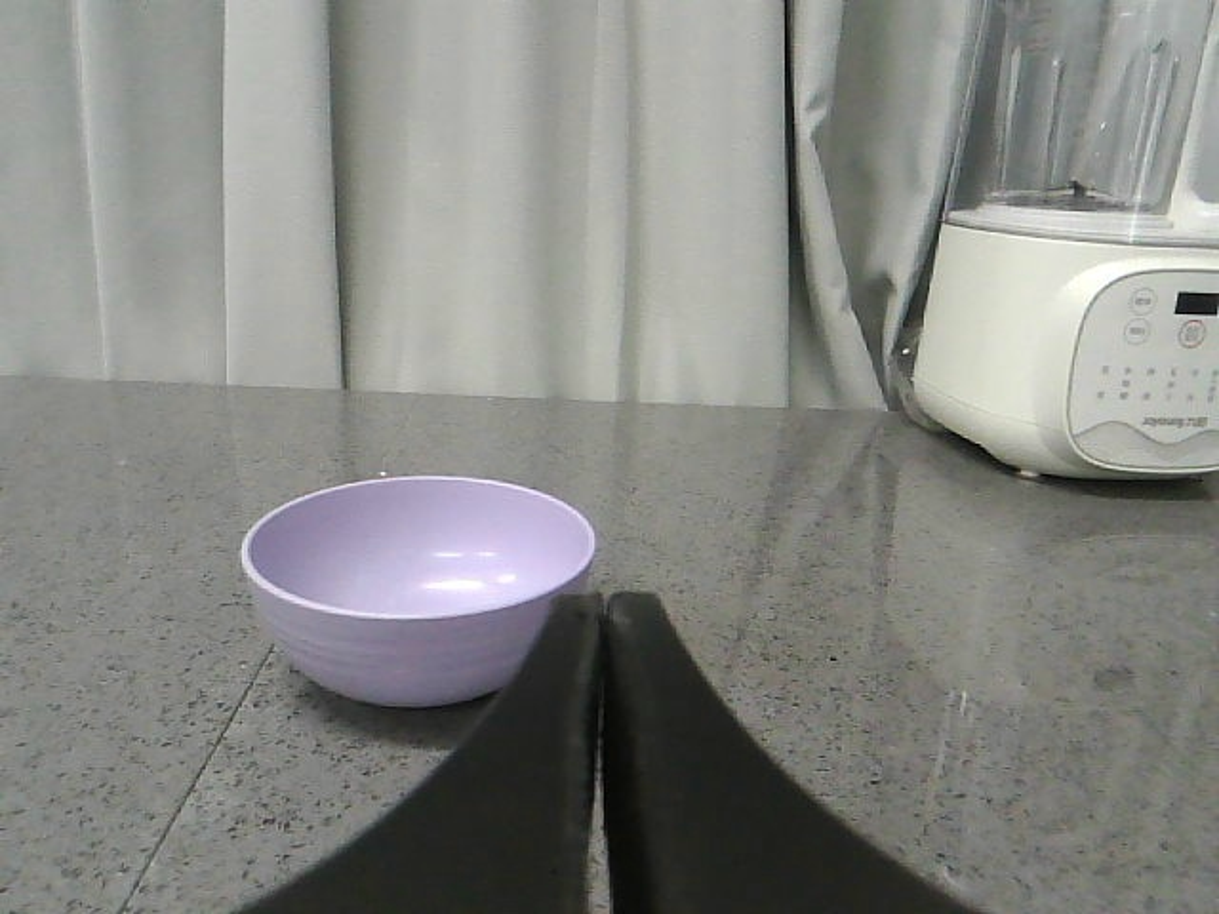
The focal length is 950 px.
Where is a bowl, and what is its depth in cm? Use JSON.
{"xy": [404, 589], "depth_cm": 41.2}
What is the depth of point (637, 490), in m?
0.60
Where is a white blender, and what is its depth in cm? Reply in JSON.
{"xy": [1069, 347], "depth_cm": 60.3}
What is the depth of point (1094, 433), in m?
0.62
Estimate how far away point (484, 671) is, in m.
0.33
